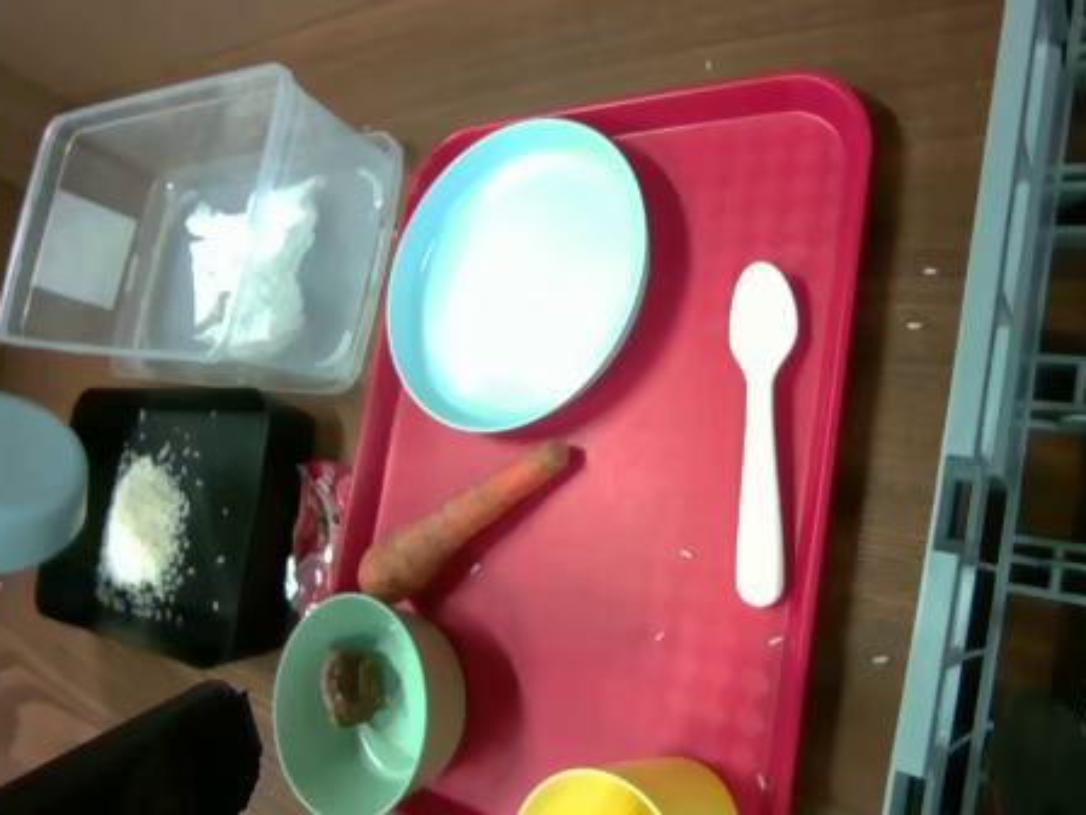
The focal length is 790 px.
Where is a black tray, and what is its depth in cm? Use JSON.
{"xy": [224, 435], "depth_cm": 59.0}
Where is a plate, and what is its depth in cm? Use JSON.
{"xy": [519, 263], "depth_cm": 46.5}
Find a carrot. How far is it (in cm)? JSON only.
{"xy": [401, 561], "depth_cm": 43.2}
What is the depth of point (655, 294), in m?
0.416
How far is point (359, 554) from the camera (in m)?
0.488
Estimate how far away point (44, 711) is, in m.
0.658
